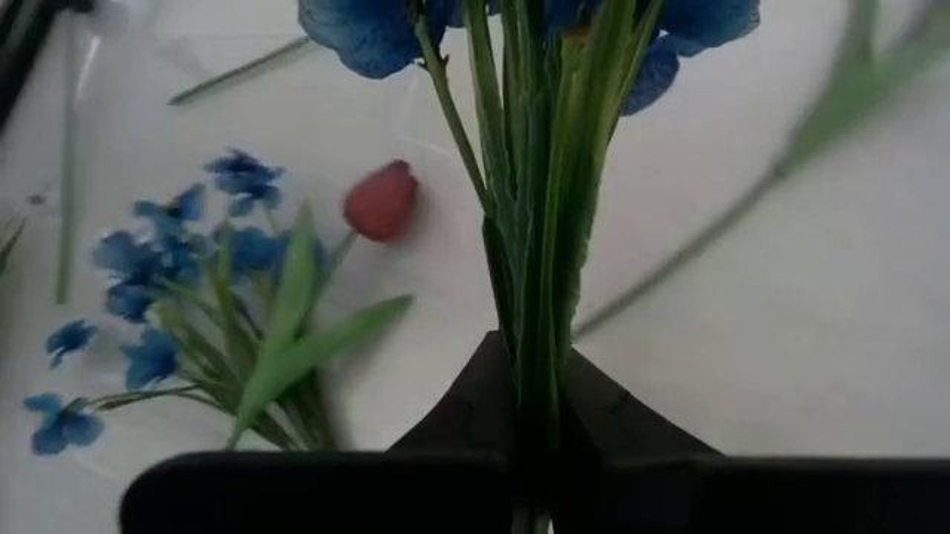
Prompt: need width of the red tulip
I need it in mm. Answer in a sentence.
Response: Width-wise, the red tulip comes in at 41 mm.

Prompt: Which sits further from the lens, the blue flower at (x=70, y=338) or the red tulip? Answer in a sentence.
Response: Of the red tulip and the blue flower at (x=70, y=338), the one sitting further away is the blue flower.

